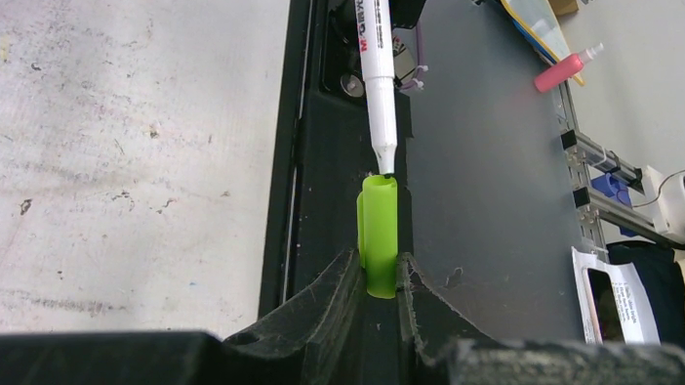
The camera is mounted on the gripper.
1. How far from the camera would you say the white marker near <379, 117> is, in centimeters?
Around 12.9 cm.
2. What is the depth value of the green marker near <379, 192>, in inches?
5.2 in, roughly.
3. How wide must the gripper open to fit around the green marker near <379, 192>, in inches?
I'd estimate 0.5 in.
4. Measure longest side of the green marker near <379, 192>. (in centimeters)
It's about 4.1 cm long.
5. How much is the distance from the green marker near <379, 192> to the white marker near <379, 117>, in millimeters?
I get 23 mm.
